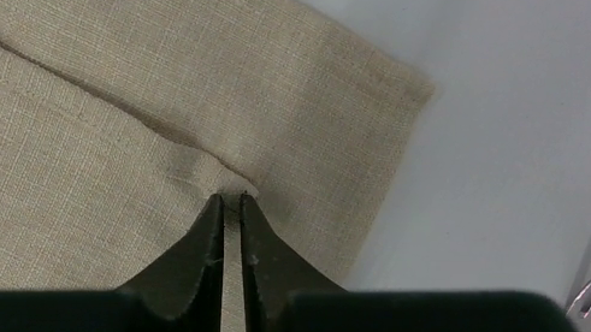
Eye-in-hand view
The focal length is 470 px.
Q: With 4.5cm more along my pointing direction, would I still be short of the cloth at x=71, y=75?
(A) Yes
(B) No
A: B
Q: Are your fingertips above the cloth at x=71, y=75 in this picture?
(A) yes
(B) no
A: B
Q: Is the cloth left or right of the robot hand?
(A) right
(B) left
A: B
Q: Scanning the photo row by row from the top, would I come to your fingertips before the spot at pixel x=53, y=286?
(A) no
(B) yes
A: B
